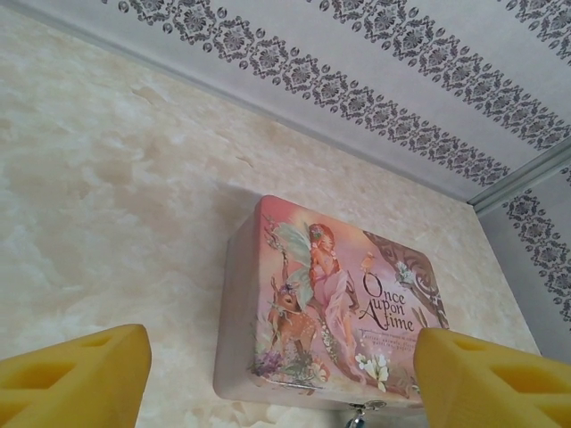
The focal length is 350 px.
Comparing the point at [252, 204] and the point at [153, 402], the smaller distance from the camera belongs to the point at [153, 402].
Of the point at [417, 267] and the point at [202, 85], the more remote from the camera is the point at [202, 85].
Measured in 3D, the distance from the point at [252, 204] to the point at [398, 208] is 0.31 m.
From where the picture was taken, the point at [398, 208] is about 0.64 m away.
